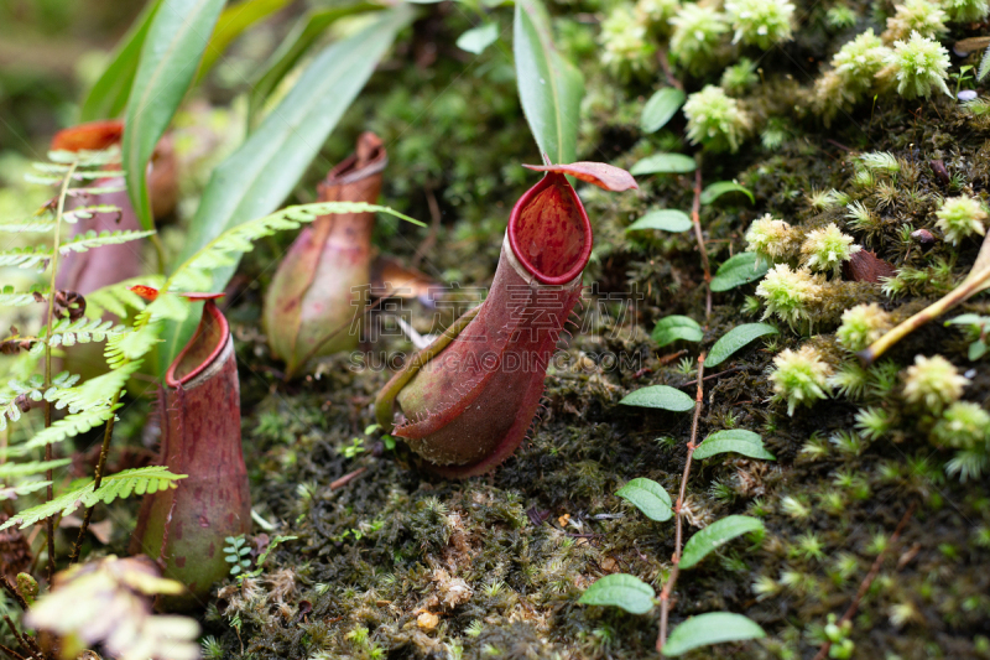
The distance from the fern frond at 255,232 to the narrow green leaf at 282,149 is 3 inches.
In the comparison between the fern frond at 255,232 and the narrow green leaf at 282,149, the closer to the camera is the fern frond.
